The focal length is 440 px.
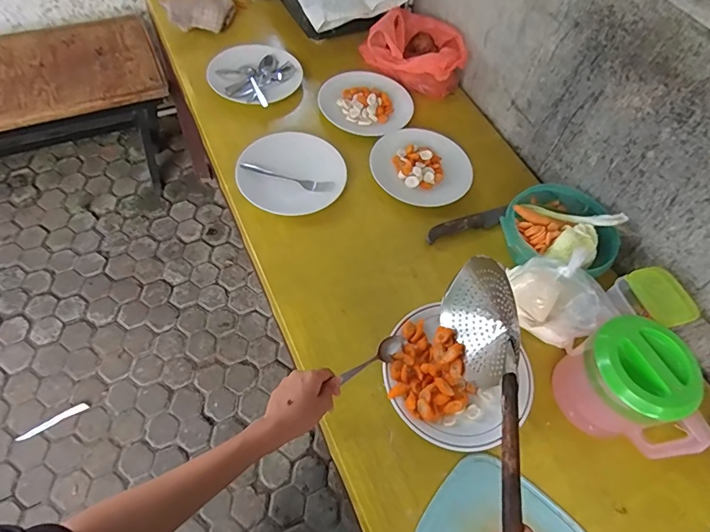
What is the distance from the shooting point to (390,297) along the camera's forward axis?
75.6cm

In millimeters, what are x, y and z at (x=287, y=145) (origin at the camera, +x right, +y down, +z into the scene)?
(-133, -236, 873)

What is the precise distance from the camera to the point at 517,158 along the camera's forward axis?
3.263ft

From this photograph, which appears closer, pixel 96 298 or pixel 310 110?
pixel 310 110

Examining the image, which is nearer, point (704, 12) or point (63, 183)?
point (704, 12)

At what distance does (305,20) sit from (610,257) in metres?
0.858

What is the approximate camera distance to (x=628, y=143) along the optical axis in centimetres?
74.4

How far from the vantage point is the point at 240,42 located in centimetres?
108.1

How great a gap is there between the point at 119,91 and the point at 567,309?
1376 mm

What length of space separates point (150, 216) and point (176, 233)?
5.34 inches

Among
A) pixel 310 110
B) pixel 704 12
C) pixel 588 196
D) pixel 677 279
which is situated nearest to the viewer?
pixel 704 12

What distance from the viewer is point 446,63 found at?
95.8 centimetres

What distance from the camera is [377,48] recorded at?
3.429ft

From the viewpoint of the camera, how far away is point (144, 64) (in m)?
1.444

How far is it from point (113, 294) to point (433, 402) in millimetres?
1370

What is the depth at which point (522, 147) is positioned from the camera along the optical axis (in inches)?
38.29

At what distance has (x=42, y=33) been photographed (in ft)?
4.773

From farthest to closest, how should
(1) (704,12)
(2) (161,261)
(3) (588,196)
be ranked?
(2) (161,261) > (3) (588,196) > (1) (704,12)

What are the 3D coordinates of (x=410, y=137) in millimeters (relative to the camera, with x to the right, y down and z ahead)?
(116, -271, 931)

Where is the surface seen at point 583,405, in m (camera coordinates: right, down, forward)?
(0.334, 0.204, 0.644)

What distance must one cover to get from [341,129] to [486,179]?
0.325 m

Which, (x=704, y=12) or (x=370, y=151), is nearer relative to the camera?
(x=704, y=12)

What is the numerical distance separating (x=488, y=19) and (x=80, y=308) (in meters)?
1.551
